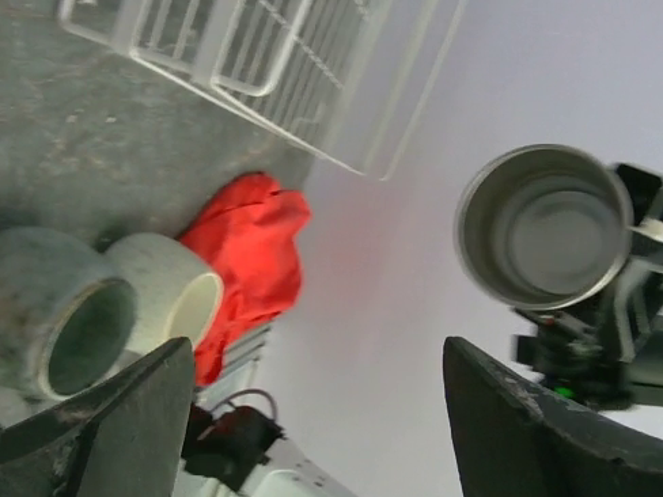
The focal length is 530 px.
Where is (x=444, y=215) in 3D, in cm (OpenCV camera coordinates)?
(17.4, -5.1, 82.1)

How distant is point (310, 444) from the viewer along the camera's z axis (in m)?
0.94

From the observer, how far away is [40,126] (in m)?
0.33

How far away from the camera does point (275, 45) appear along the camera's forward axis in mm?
559

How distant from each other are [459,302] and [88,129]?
0.61 metres

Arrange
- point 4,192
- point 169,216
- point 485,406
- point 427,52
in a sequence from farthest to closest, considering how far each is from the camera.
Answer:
point 427,52
point 169,216
point 4,192
point 485,406

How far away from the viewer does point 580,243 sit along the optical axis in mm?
281

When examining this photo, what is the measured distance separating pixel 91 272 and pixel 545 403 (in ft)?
0.88

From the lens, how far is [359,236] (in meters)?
0.86

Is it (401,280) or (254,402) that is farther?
(254,402)

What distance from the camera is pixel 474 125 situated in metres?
0.79

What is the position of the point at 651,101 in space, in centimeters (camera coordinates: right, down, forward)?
(43.1, -19.8, 72.3)

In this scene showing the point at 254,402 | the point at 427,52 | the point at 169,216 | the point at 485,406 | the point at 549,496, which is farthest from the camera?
the point at 254,402

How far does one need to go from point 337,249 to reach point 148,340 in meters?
0.51

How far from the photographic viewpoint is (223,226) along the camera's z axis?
1.811 ft

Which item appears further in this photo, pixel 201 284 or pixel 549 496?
pixel 201 284

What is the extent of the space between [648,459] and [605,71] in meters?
0.80

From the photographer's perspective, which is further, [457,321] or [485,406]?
[457,321]

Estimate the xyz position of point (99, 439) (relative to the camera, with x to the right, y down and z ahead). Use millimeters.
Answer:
(-37, 30, 82)

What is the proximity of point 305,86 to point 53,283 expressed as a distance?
457mm

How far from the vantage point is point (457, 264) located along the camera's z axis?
2.701ft

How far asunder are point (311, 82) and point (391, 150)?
8.18 inches

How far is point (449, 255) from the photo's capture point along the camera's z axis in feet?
2.71
